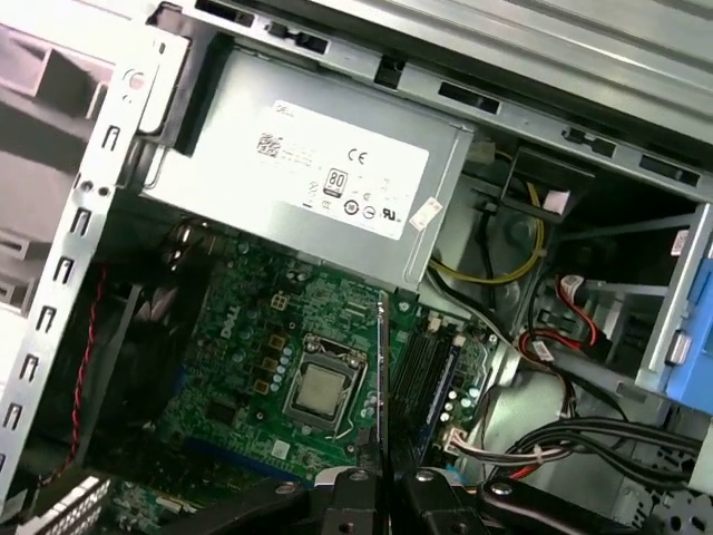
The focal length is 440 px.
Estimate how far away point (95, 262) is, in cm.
19.3
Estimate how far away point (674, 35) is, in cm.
17.6
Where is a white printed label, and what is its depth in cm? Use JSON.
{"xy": [348, 173], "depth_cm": 19.8}
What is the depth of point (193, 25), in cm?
18.9
